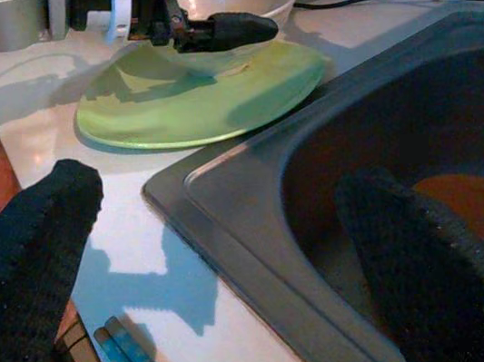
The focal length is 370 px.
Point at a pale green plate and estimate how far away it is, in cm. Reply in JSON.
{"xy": [144, 103], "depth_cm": 34.0}
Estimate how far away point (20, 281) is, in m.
0.062
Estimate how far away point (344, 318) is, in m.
0.155
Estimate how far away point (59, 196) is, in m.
0.078
